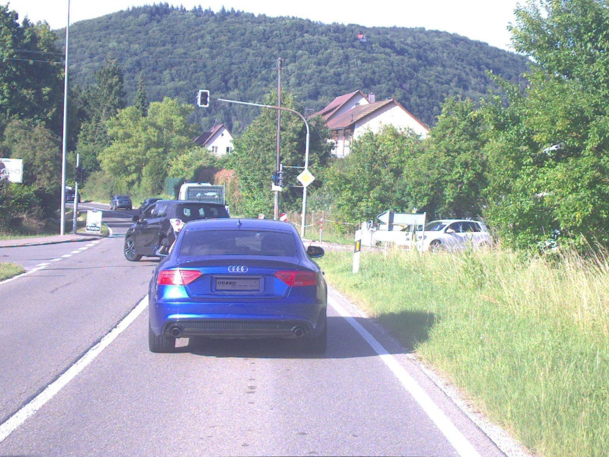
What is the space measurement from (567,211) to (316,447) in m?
14.4

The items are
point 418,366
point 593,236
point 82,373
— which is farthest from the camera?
point 593,236

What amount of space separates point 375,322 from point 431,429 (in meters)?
8.40

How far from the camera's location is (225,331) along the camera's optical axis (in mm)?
12260

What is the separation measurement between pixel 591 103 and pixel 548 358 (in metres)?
12.0

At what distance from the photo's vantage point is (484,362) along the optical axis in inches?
461

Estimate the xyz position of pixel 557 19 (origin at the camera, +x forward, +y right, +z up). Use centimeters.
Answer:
(2387, 463, 381)

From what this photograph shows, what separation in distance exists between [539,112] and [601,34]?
173 centimetres

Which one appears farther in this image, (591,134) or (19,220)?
(19,220)

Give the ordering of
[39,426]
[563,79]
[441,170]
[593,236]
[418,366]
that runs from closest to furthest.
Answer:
[39,426] → [418,366] → [593,236] → [563,79] → [441,170]

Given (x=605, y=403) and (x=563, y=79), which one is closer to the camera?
(x=605, y=403)

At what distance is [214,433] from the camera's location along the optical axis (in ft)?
28.7

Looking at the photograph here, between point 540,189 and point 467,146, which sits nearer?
point 540,189

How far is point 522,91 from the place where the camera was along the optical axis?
23623 millimetres

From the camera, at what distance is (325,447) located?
8316 millimetres

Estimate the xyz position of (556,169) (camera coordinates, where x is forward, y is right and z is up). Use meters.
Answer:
(23.54, 4.56, 1.06)

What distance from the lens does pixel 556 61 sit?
77.5ft

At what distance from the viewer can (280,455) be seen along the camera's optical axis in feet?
26.1

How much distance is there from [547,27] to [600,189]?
3171 mm

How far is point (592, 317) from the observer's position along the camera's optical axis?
14854 mm

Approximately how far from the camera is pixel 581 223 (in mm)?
21713

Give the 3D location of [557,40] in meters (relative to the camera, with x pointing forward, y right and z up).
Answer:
(23.44, 4.56, 3.36)

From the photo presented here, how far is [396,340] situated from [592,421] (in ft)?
21.8
